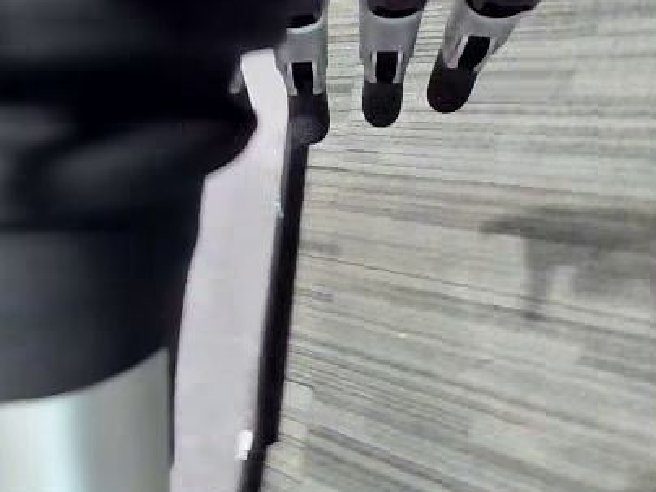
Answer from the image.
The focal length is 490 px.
Is the surface at (465, 80) nearer the camera than the grey striped floor seen at (549, 364) is? -> Yes
how far is it the grey striped floor seen at (549, 364) to the black skirting strip seen at (275, 348)
Use cm. A rough figure will do. -> ~39 centimeters
how far away is the black skirting strip seen at (275, 348) from the camera in this shot
Use cm. A rough figure will do. -> ~77 centimeters
What's the camera's distance to the surface at (518, 353) in cm? A rough figure will do. -> ~61 centimeters
Is the pale wall seen at (215, 299) more distant from the camera than 40 centimeters? -> Yes
What margin of depth does the surface at (627, 286) have over the surface at (138, 473) in cm? A rough figure will do. -> ~44 centimeters
How far away does the surface at (132, 280) sit from the point where this was shot in cm? A rough figure will do. -> ~9 centimeters
Along the viewing direction, how far away is the surface at (96, 395) in cm? A rough figure will do. -> ~10 centimeters
